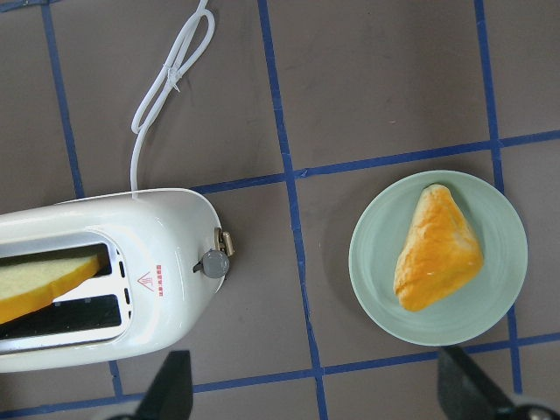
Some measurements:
Operator: the depth at pixel <369, 198>? Tell me briefly.
Robot: I'd estimate 470 millimetres.
Operator: Between pixel <500, 88> and pixel <369, 198>, what's the distance? Tell me briefly.
Robot: approx 192 millimetres
Operator: Estimate the camera's range to pixel <136, 87>. Tell me briefly.
Robot: I'd estimate 460 millimetres.
Operator: What's the range from the camera to pixel <47, 304>? Tell me briefly.
Robot: I'd estimate 271 millimetres.
Operator: Pixel <500, 88> is less than 600 millimetres from camera, true? Reply YES or NO.
Robot: YES
